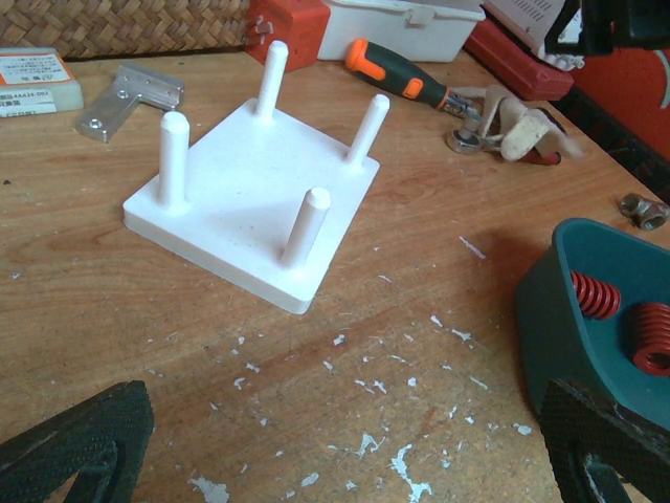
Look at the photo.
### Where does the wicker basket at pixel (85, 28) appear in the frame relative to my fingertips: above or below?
In the frame, the wicker basket at pixel (85, 28) is above the fingertips.

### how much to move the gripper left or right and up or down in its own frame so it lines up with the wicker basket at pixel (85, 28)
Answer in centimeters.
Move 18.8 centimeters to the left and 9.4 centimeters up.

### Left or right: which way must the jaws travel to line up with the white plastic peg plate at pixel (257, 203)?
My answer: left.

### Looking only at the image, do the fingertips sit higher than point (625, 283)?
No.

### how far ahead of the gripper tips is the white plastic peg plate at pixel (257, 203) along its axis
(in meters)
It's 0.180 meters.

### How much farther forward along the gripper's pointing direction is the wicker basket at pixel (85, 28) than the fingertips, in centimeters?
Around 25.8 centimeters to go.

